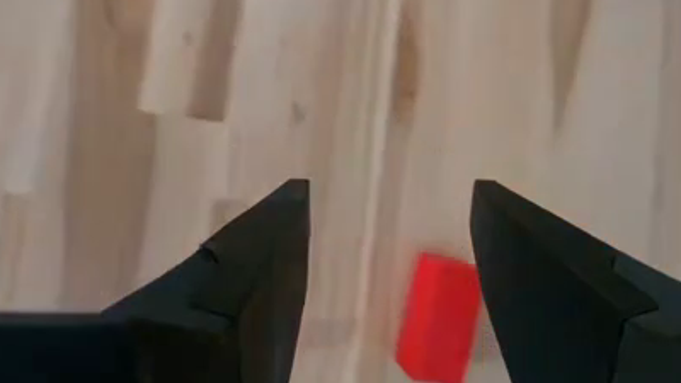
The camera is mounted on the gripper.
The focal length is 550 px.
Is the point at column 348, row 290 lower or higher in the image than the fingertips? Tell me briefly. In the image, the point at column 348, row 290 appears lower than the fingertips.
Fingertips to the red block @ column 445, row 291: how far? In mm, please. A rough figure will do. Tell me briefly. approx 189 millimetres
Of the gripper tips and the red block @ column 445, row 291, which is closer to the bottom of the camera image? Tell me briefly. The red block @ column 445, row 291 is nearer the bottom of the camera image than the gripper tips.
